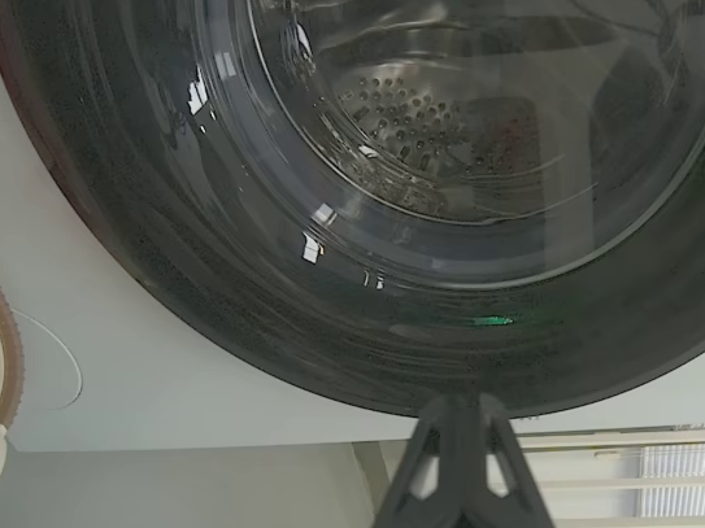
### Are the camera and the spot at pixel 349,256 separated by more than 70 centimeters?
Nope.

### camera to the spot at pixel 335,4 distance pls
I need it in cm. Just the number.
40.5

### Please tell me the depth of the spot at pixel 669,275 as seen from the camera. I need it in cm. Just the number.
38.6

### Report the depth value at the spot at pixel 526,393. I need it in cm. Just the number.
43.4

### what depth is the spot at pixel 127,166 at
I need it in cm. Just the number.
42.1

### distance camera the spot at pixel 310,200
I need it in cm. Just the number.
46.4

### how far away is the spot at pixel 209,414 from the camera in this shot
I need it in cm. Just the number.
51.9

